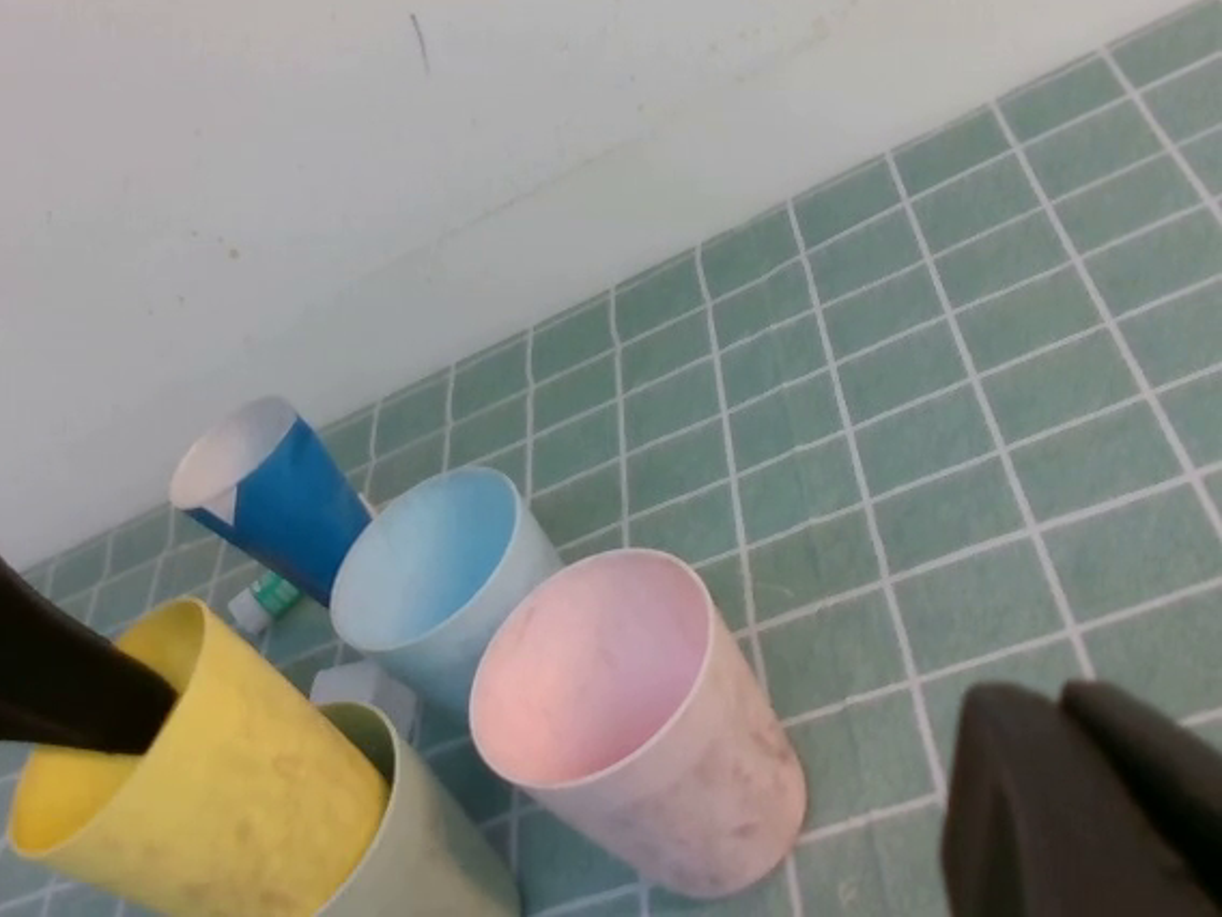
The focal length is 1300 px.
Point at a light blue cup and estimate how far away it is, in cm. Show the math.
Position in the image: (455, 552)
Endpoints: (387, 667), (507, 476)
Size in the image = sqrt((507 - 387)^2 + (667 - 476)^2) = 226 px
Real size: about 7.1 cm
Depth = focal length * real size / size in the image = 1300 * 7.1 / 226 = 40.8 cm
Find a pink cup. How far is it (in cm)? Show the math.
Position in the image: (622, 711)
Endpoints: (512, 614), (802, 815)
Size in the image = sqrt((802 - 512)^2 + (815 - 614)^2) = 353 px
Real size: about 9.5 cm
Depth = focal length * real size / size in the image = 1300 * 9.5 / 353 = 35.0 cm
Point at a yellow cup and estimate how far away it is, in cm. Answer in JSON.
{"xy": [248, 810], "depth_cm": 31.4}
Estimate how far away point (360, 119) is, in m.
0.550
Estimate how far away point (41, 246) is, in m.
0.595
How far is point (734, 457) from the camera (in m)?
0.473
